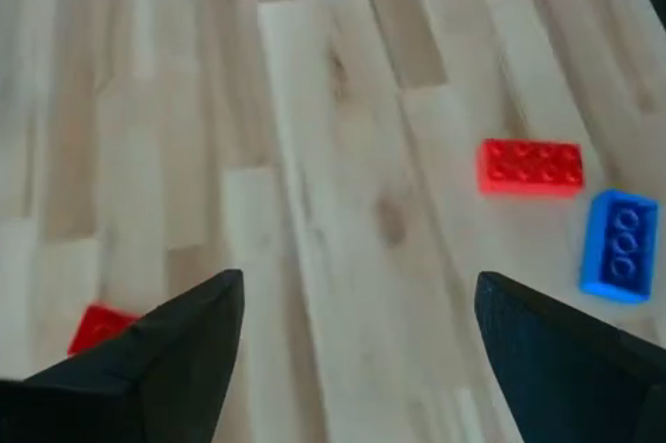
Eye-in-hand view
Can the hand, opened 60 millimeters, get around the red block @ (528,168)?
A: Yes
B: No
A
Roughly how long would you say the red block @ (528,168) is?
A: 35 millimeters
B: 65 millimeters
B
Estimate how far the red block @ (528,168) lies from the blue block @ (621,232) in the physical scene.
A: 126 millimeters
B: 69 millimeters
B
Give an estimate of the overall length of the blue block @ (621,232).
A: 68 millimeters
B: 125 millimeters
A
